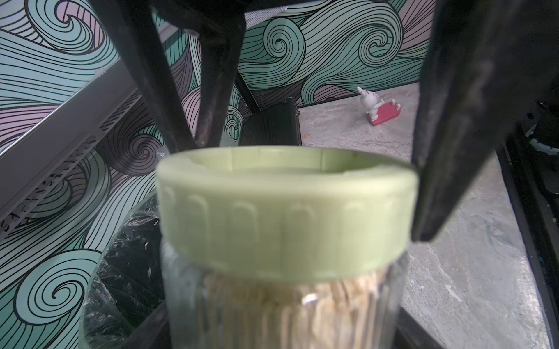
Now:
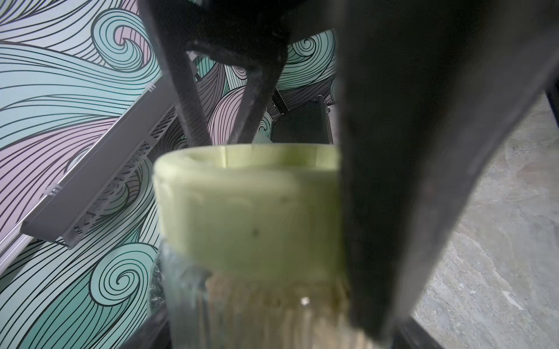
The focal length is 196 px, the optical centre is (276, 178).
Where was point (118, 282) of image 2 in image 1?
[54, 296]
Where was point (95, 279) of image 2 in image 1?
[23, 294]
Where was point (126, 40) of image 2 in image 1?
[71, 17]
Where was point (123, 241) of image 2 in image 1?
[63, 248]
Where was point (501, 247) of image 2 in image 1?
[445, 244]
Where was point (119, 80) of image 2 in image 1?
[62, 62]
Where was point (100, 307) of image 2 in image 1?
[29, 327]
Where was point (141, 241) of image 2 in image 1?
[87, 247]
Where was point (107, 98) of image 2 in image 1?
[45, 82]
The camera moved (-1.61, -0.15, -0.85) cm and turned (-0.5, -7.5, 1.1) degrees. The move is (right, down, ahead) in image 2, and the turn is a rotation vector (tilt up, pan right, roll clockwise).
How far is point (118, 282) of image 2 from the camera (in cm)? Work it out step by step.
In image 1: (54, 296)
Lens distortion: small, but non-square pixels can throw off triangulation
Depth ≈ 46.4 cm
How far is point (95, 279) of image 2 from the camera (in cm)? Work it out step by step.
In image 1: (23, 294)
Lens distortion: small, but non-square pixels can throw off triangulation
Depth ≈ 43.4 cm
